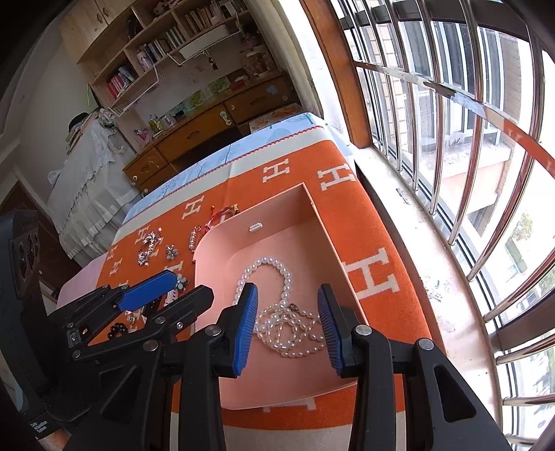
How big is the depth gap between the surface at (x=262, y=344) and the surface at (x=233, y=349)? In mm, please.

100 mm

Between the surface at (x=312, y=347) and the surface at (x=152, y=167), what's closest to the camera?

the surface at (x=312, y=347)

Looking at this photo, what's the depth of the surface at (x=178, y=168)? In mm, please.

1192 mm

Does the gap between the lens and the surface at (x=269, y=336) exceed 200 mm? Return a boolean.

false

The surface at (x=369, y=339) is how far from the camera? In mm, please.

69 mm

